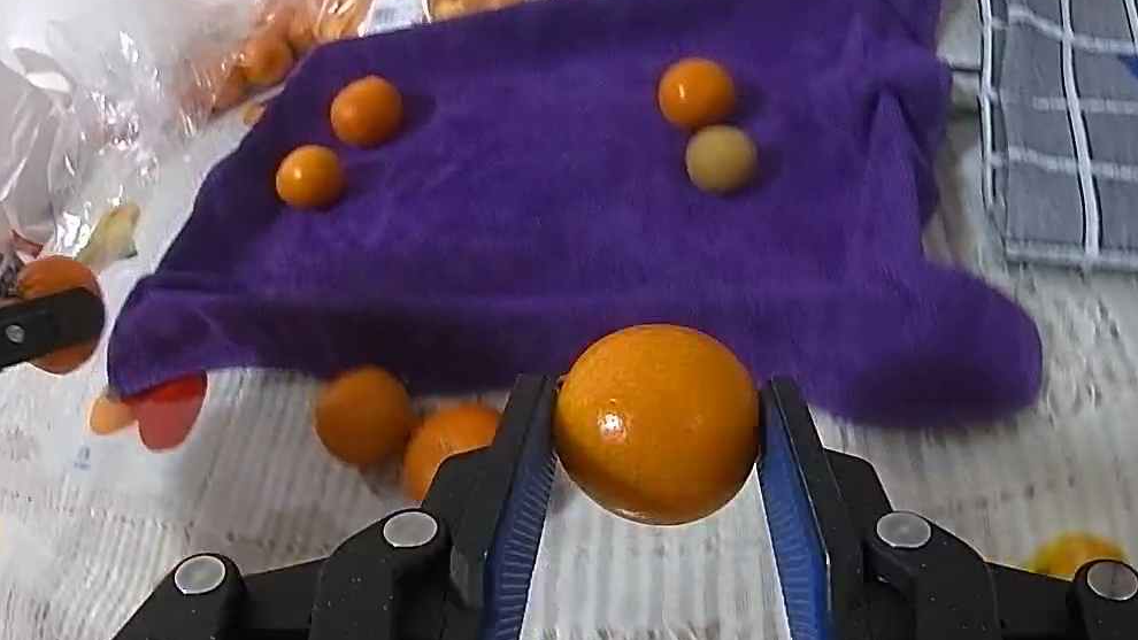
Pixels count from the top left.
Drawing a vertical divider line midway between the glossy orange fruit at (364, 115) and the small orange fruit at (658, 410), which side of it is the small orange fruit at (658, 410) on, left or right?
right
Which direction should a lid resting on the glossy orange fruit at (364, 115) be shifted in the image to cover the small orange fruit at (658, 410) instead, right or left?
right
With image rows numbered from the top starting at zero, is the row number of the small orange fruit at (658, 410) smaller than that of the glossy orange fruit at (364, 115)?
no
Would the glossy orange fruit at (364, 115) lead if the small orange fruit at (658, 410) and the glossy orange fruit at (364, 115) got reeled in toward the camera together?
no
